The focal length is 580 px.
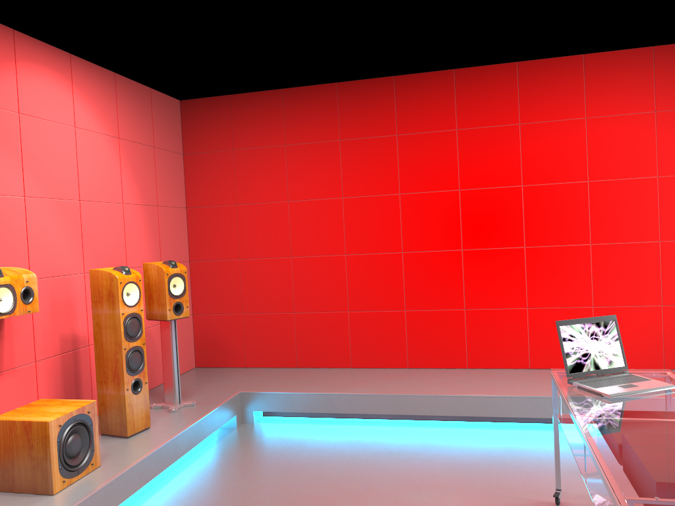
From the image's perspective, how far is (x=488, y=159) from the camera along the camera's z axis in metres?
4.80

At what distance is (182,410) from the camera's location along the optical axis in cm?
412

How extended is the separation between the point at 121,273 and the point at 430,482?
7.27 feet

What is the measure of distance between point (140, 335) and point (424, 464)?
1938mm

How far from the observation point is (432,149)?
4900 millimetres

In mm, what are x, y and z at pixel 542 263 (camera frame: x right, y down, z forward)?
(1657, 88, 4733)

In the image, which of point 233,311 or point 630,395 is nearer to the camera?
point 630,395

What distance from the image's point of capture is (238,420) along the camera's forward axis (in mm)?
4486

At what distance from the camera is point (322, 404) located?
14.4 ft

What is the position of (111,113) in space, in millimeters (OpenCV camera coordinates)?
(-1697, -1045, 4380)

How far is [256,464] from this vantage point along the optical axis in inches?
146

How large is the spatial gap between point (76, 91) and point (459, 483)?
3.53m

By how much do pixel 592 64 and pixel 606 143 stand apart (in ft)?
2.07

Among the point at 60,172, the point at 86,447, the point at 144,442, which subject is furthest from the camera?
the point at 60,172

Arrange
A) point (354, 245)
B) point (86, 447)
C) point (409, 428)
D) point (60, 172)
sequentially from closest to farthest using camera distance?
point (86, 447), point (60, 172), point (409, 428), point (354, 245)

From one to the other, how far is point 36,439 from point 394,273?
3.02 m

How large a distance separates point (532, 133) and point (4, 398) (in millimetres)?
4134

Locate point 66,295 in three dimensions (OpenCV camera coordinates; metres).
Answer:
(-1.78, 0.28, 3.83)

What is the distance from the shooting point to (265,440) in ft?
13.6

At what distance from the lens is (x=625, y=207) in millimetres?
4570

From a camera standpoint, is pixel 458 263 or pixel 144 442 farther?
pixel 458 263

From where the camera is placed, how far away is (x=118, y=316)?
3546mm

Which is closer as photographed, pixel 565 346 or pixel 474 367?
pixel 565 346
